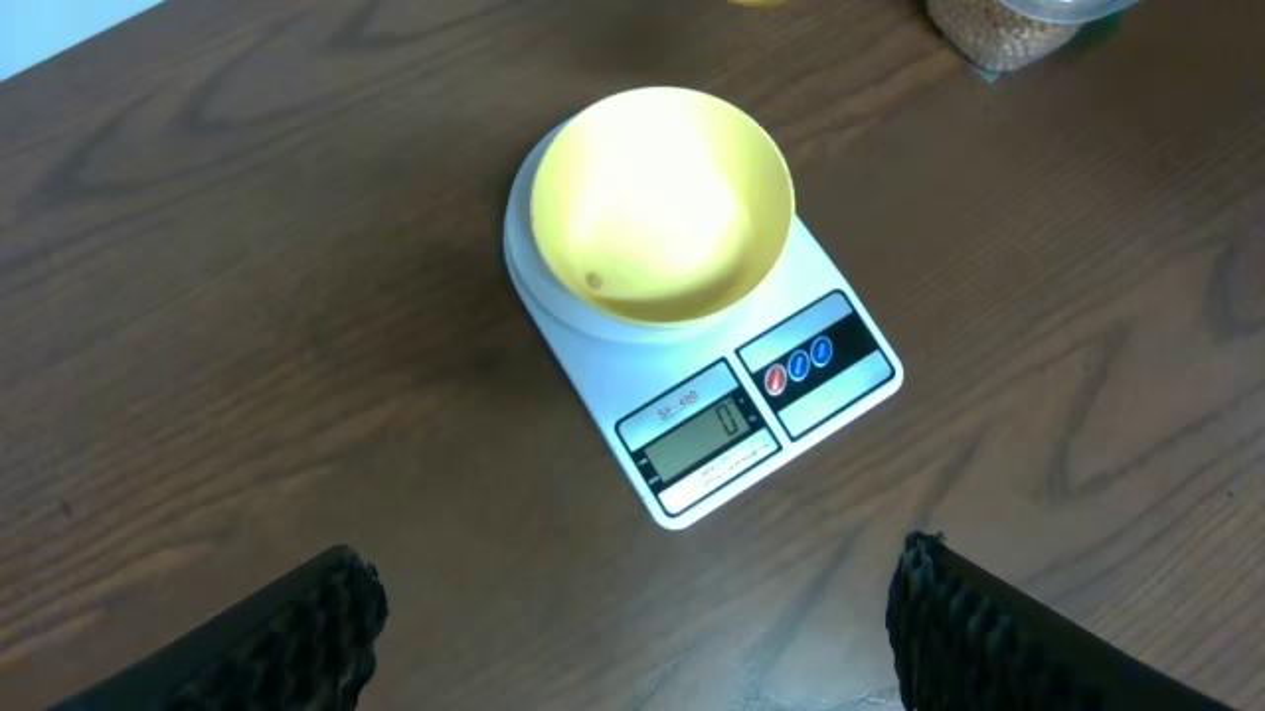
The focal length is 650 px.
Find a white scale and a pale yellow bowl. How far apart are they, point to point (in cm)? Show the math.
White scale: at (714, 395), depth ≈ 32.7 cm
Pale yellow bowl: at (661, 188), depth ≈ 32.9 cm
Offset across the image ≈ 10.9 cm
Depth offset = 32.9 − 32.7 = 0.2 cm
Straight-line distance = √(offset across the image² + depth offset²) = √(10.9² + 0.2²) = 10.9 cm
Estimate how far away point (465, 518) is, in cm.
33.1
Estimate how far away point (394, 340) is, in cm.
36.0
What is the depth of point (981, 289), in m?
0.361
